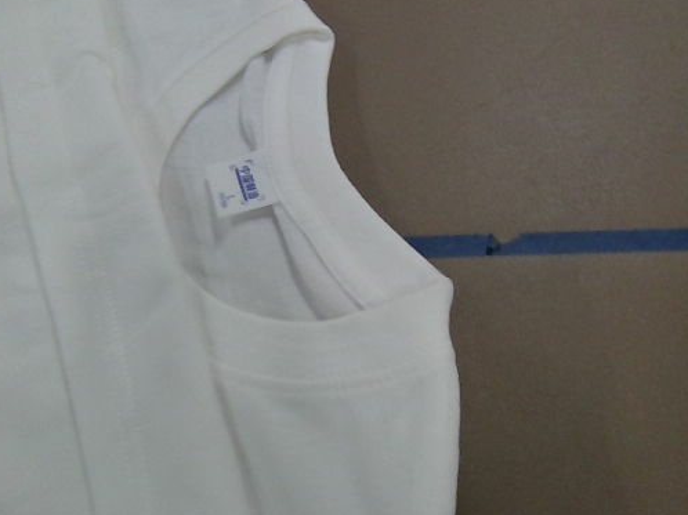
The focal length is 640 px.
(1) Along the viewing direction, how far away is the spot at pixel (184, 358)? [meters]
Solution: 0.231 m
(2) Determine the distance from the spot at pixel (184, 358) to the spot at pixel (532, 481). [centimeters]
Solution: 12.9 cm
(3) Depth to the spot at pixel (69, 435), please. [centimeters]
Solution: 22.7 cm
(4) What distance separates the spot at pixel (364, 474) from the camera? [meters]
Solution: 0.196 m
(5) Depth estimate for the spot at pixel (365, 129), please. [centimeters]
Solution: 28.3 cm
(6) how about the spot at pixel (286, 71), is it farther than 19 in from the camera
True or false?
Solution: false
